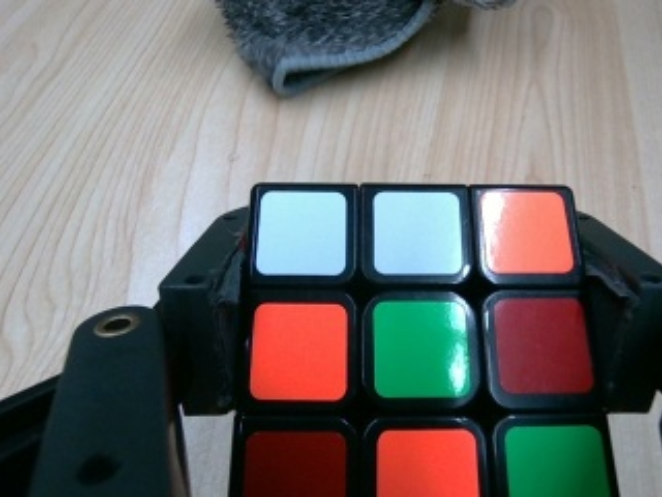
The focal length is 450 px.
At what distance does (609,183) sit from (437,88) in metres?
0.079

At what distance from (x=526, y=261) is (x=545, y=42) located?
0.535ft

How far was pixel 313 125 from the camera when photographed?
18.3 cm

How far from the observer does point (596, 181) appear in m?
0.156

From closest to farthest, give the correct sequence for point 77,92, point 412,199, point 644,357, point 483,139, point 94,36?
point 644,357 → point 412,199 → point 483,139 → point 77,92 → point 94,36

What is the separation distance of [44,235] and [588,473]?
0.584ft

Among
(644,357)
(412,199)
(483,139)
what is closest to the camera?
(644,357)

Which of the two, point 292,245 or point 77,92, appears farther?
point 77,92

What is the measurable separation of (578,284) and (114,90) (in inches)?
8.01

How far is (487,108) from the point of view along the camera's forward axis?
179 millimetres

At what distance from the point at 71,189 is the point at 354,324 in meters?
0.145

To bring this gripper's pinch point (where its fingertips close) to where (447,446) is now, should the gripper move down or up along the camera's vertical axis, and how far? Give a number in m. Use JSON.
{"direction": "down", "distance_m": 0.030}

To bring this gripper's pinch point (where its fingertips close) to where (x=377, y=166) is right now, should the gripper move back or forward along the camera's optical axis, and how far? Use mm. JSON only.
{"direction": "forward", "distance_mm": 58}

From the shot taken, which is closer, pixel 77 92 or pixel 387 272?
pixel 387 272

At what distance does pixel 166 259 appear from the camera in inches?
6.17

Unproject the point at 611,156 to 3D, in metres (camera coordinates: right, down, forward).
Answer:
(0.106, -0.035, 0.161)

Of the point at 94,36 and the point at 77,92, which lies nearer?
the point at 77,92

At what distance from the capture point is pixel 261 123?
0.610 feet

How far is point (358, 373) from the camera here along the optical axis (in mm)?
78

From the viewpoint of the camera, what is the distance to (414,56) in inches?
7.83

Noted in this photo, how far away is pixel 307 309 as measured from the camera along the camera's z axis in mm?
82

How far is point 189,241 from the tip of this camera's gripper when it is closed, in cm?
8.4

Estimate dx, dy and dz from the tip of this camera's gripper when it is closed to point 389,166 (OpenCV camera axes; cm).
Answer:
(0.3, -3.3, 5.8)

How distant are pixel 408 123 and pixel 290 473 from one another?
141mm

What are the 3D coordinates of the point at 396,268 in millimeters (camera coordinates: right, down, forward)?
(12, 4, 83)

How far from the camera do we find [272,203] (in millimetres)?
90

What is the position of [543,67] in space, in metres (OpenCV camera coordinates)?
(0.093, -0.079, 0.188)
